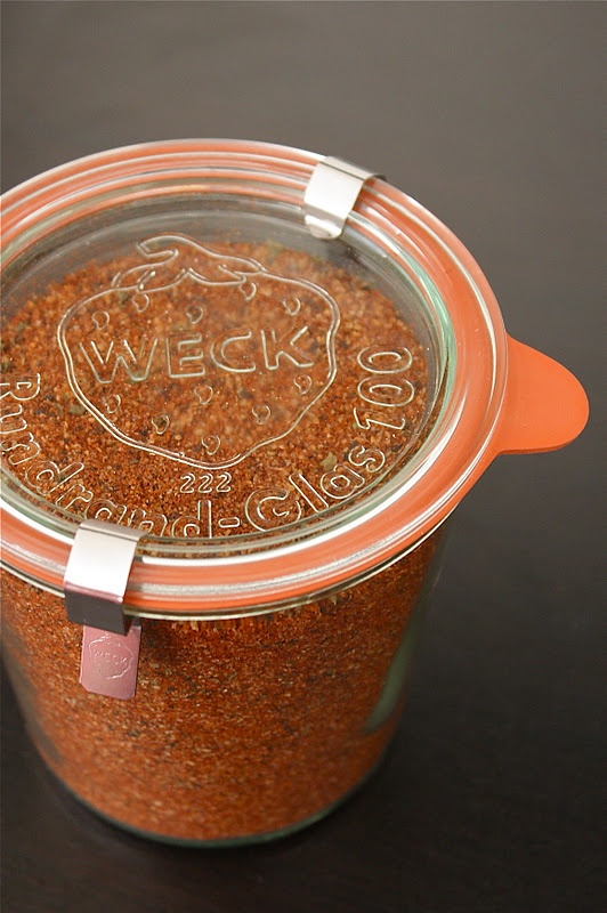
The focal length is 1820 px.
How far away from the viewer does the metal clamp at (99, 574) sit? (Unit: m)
0.330 m
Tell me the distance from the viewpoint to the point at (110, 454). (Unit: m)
0.362 m
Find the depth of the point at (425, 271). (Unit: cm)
38.3 cm
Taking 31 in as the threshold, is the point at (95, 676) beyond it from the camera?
No
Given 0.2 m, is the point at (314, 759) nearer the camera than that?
No
